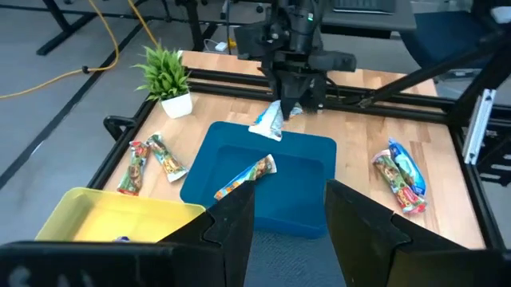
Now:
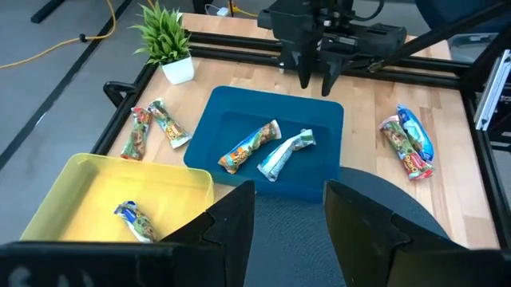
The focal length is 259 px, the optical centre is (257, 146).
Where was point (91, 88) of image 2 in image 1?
[90, 117]
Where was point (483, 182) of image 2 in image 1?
[476, 216]
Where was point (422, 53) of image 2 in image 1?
[410, 90]
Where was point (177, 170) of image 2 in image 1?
[173, 205]
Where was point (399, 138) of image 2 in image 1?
[391, 172]
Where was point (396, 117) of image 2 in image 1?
[387, 151]
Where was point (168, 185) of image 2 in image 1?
[164, 219]
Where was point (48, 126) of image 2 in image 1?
[44, 155]
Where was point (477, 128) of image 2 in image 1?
[466, 162]
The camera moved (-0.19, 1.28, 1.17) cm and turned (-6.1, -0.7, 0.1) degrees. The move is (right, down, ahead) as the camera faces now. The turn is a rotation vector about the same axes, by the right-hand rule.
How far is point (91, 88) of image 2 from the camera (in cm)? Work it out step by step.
In image 1: (90, 117)
Lens distortion: small
Without the rotation = (90, 117) rotated by (6.1, 0.7, -0.1) degrees = (91, 89)
Parallax in y = 89 - 88 = 1 px, too small to triangulate
Depth by eye: about 184.4 cm
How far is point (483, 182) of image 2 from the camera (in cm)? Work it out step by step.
In image 1: (476, 216)
Lens distortion: small
Without the rotation = (476, 216) rotated by (6.1, 0.7, -0.1) degrees = (477, 187)
Parallax in x = 477 - 483 = -6 px, too small to triangulate
Depth by eye: about 46.7 cm
